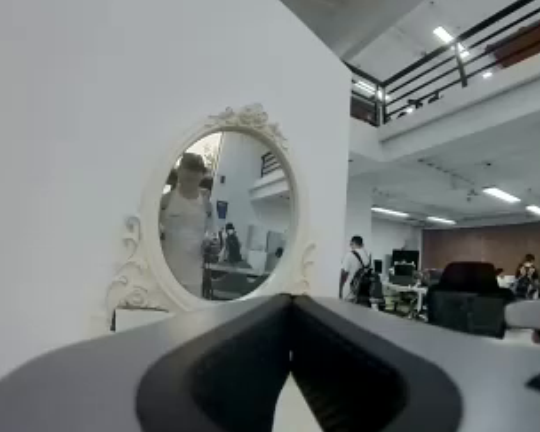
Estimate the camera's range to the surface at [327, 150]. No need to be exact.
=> 107 cm
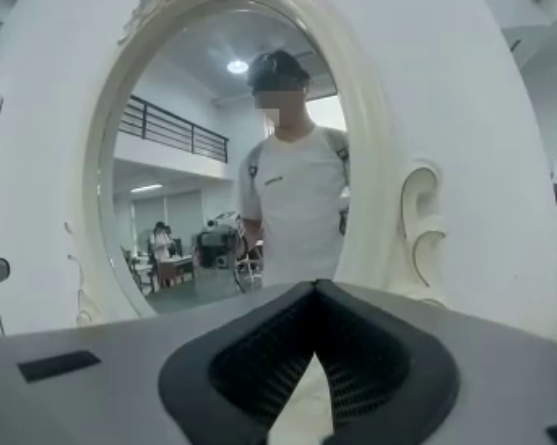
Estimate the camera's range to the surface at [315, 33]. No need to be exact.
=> 23 cm
